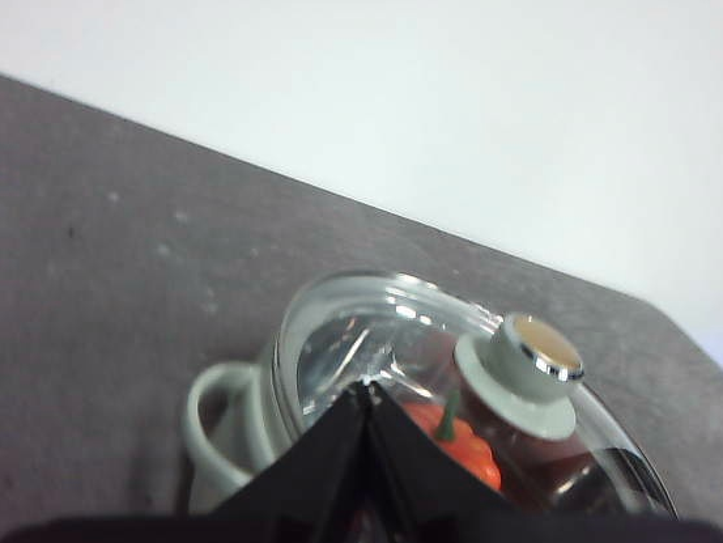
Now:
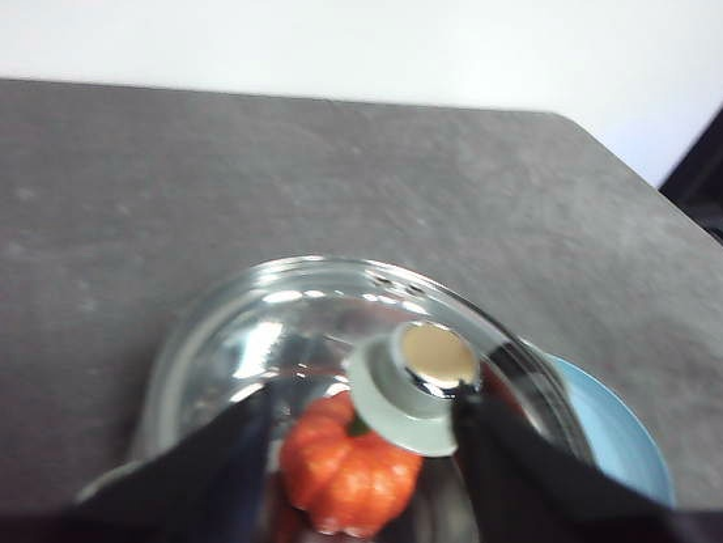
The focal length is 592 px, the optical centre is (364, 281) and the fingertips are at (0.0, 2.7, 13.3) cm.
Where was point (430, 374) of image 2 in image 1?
[542, 352]
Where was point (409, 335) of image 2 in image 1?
[524, 327]
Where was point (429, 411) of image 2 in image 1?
[534, 394]
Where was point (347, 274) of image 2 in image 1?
[454, 311]
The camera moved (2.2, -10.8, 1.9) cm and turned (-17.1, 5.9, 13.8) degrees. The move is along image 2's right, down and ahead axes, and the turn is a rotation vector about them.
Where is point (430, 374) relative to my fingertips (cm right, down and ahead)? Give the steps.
Match in image 1: (542, 352)
Lens distortion: small
With the camera's turn undone = (542, 352) rotated by (17.1, -5.9, -13.8) degrees = (470, 139)
Parallax in y = 139 - 374 = -235 px
Pixels from centre = 139 - 281 = -142 px
Depth = (focal length · move down - pixels from centre · move ahead) / parallax = (592 · (-10.8) - (-142) · 1.9) / (-235) = (-6393.6 - (-269.8)) / (-235) = -6123.8 / (-235) = 26.1 cm
Right of the camera = (x - centre x) · depth / focal length = (430 - 364) · 26.1 / 592 = 2.9 cm
Down from the camera = (y - centre y) · depth / focal length = (374 - 281) · 26.1 / 592 = 4.1 cm
Offset = (right, down, depth) - fingertips = (2.9, 4.1, 26.1) - (0.0, 2.7, 13.3) = (2.9, 1.4, 12.8) cm
Would the fingertips close on that exact spot? no
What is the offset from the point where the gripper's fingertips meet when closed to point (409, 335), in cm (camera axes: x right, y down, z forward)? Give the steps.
Match in image 1: (524, 327)
Lens distortion: small
With the camera's turn undone = (524, 327) rotated by (17.1, -5.9, -13.8) degrees = (449, 118)
Parallax in y = 118 - 335 = -217 px
Pixels from centre = 118 - 281 = -163 px
Depth = (focal length · move down - pixels from centre · move ahead) / parallax = (592 · (-10.8) - (-163) · 1.9) / (-217) = (-6393.6 - (-309.7)) / (-217) = -6083.9 / (-217) = 28.0 cm
Right of the camera = (x - centre x) · depth / focal length = (409 - 364) · 28.0 / 592 = 2.1 cm
Down from the camera = (y - centre y) · depth / focal length = (335 - 281) · 28.0 / 592 = 2.6 cm
Offset = (right, down, depth) - fingertips = (2.1, 2.6, 28.0) - (0.0, 2.7, 13.3) = (2.1, -0.1, 14.7) cm
Would the fingertips close on that exact spot? no
